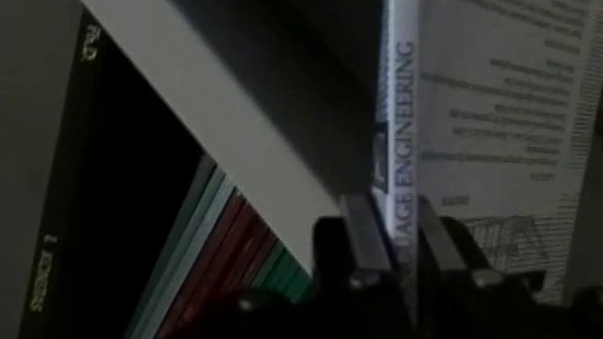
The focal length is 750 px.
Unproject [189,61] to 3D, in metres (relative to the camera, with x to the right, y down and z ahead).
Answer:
(-0.037, -0.035, 0.242)

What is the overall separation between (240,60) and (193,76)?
27 millimetres

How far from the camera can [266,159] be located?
0.25 metres

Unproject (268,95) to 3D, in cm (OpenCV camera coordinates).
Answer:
(-1.2, -2.6, 26.1)

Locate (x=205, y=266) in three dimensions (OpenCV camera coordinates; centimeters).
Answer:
(-5.1, 5.0, 39.1)

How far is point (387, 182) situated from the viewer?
0.15 m

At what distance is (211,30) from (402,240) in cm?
13.4

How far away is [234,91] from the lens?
24.4 centimetres

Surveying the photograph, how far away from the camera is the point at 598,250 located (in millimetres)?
545

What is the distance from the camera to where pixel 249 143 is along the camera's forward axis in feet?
0.81

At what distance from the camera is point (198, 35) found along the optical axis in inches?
9.51

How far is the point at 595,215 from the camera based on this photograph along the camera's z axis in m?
0.54

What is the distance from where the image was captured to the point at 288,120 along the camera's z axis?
0.27 metres

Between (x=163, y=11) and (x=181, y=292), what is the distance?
0.639ft

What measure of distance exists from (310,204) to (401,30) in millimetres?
114

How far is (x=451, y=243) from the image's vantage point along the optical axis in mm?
146
